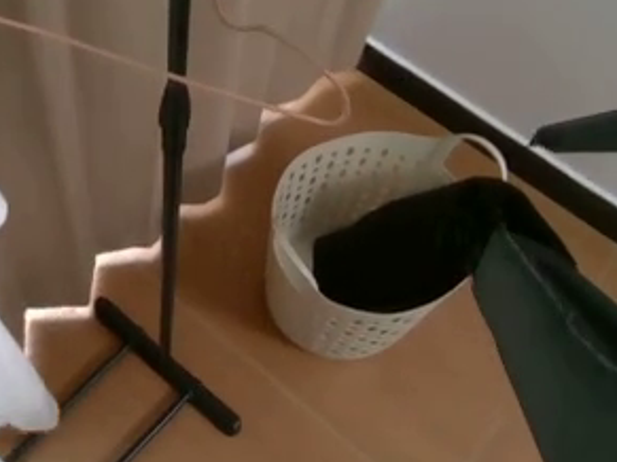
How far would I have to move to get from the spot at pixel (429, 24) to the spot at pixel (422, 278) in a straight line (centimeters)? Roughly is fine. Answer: 81 centimeters
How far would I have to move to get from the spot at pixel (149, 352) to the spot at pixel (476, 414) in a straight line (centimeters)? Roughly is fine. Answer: 68 centimeters
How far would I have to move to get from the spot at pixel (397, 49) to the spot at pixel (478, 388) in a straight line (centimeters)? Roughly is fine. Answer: 93 centimeters
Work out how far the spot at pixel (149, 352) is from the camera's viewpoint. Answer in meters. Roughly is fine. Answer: 1.36 meters
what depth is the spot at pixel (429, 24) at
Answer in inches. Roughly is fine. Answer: 73 inches
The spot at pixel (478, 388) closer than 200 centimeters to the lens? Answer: yes
